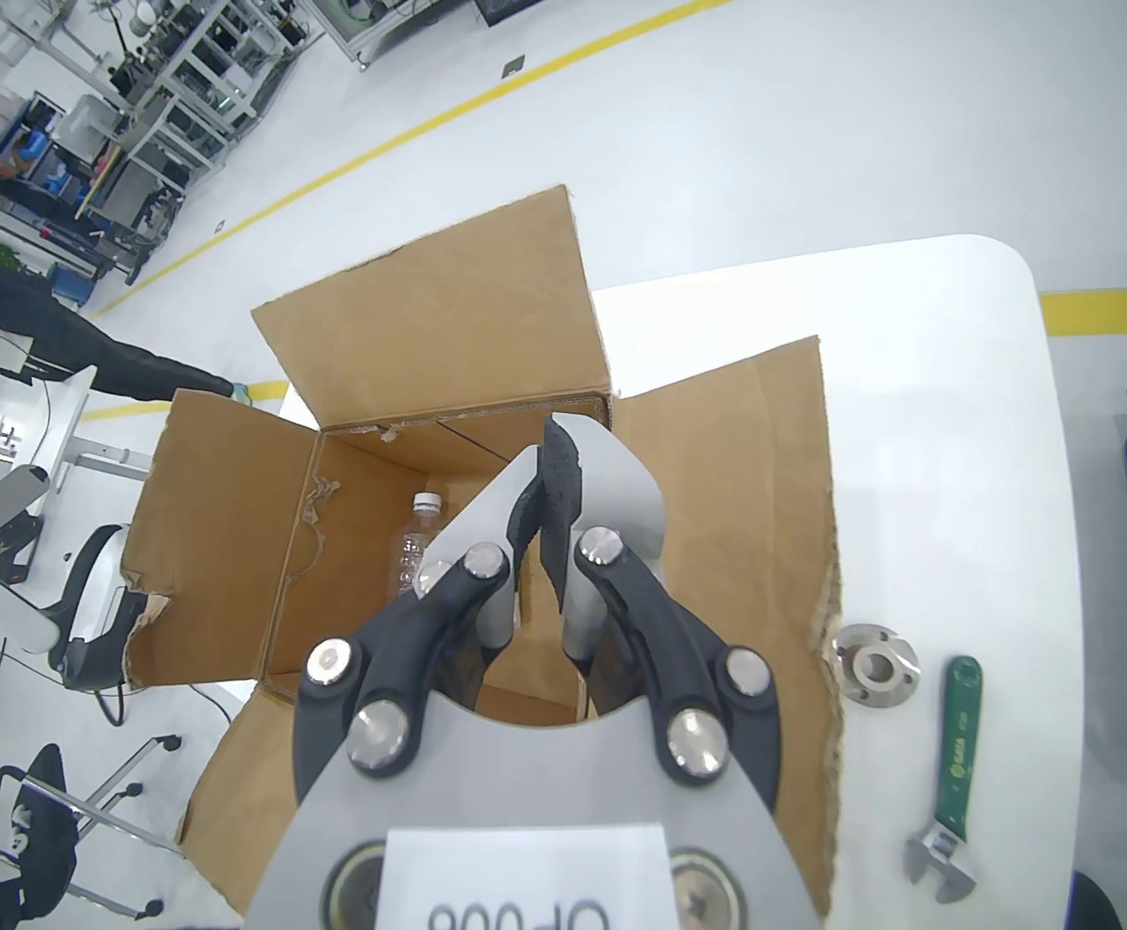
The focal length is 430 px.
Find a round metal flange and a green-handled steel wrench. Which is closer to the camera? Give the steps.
Round metal flange: pixel (874, 663), depth ≈ 27.7 cm
Green-handled steel wrench: pixel (940, 844), depth ≈ 23.0 cm
Comparison: 23.0 < 27.7
Answer: green-handled steel wrench
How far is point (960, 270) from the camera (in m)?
0.319
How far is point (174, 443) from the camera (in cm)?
32.4
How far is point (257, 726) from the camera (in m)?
0.320
